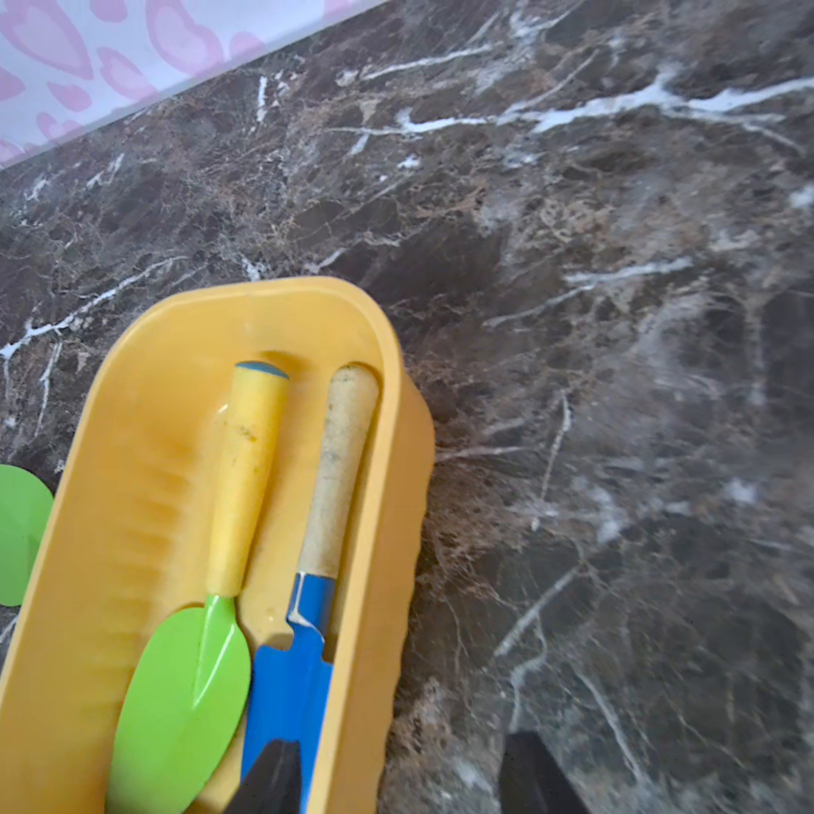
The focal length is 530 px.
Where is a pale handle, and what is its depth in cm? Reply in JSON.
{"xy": [351, 389], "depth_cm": 23.2}
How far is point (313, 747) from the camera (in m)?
0.208
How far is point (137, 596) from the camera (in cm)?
26.0
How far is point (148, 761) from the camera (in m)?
0.240
